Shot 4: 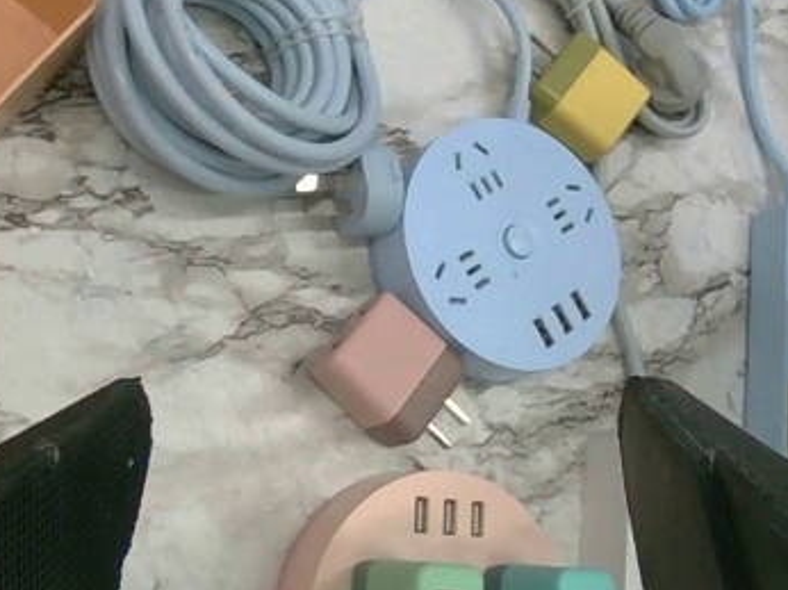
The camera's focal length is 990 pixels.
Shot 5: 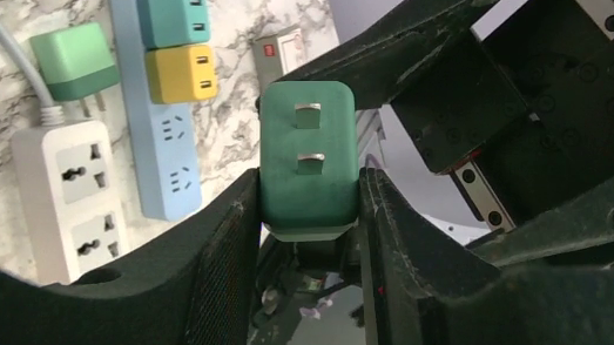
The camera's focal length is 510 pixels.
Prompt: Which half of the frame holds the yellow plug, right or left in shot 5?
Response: left

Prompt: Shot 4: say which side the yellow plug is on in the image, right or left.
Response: right

